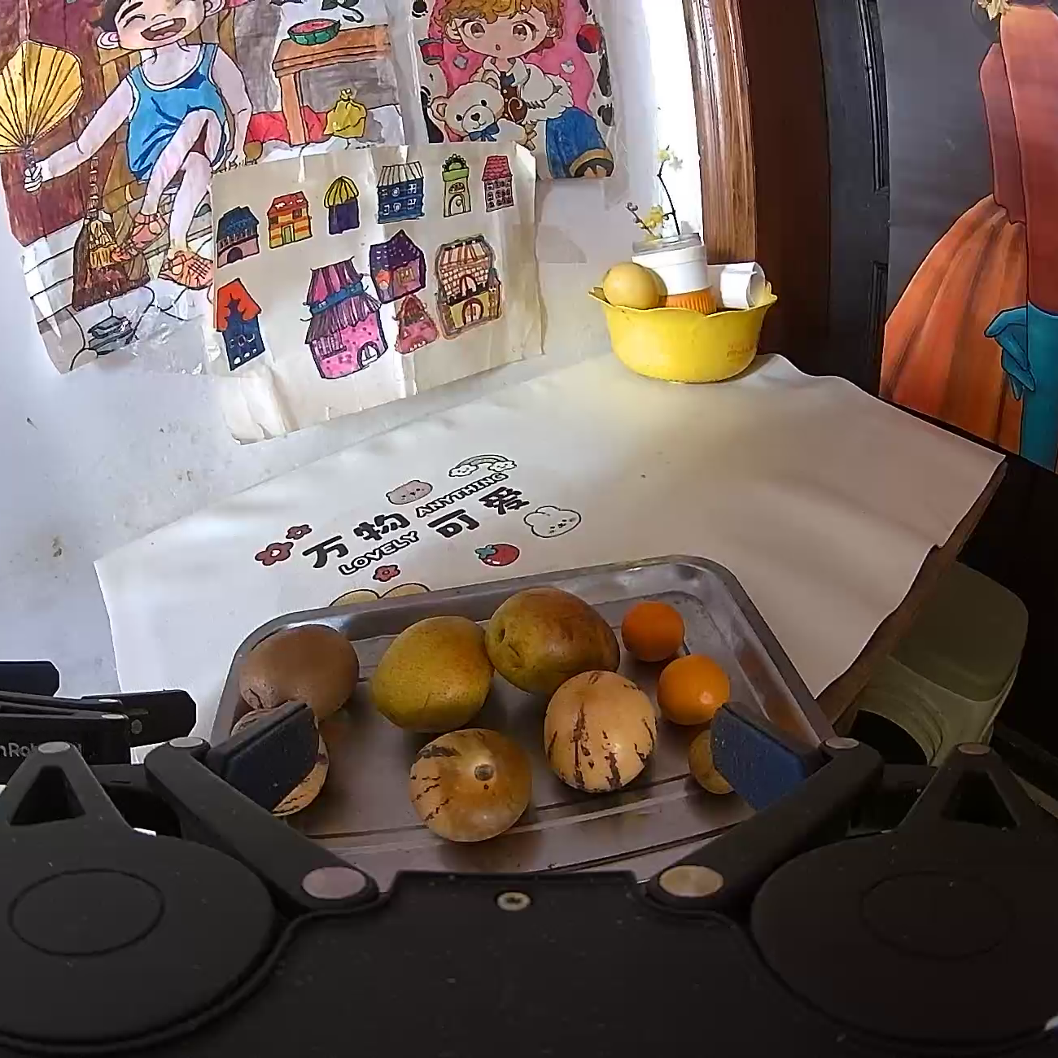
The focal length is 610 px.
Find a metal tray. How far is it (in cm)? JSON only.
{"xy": [640, 828], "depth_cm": 24.5}
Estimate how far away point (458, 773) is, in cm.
23.4
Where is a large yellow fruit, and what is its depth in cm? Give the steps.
Location: (599, 725)
Edge pixels: (544, 732), (656, 732)
Size in the image = 656 - 544 = 112 px
Actual size ~ 4.8 cm
Distance from the camera = focal length * actual size / size in the image = 610 * 4.8 / 112 = 26.1 cm
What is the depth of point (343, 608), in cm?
36.9
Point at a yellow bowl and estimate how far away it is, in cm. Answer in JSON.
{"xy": [658, 343], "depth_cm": 60.1}
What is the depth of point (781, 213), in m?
0.637
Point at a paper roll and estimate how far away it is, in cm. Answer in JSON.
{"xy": [740, 281], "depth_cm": 60.0}
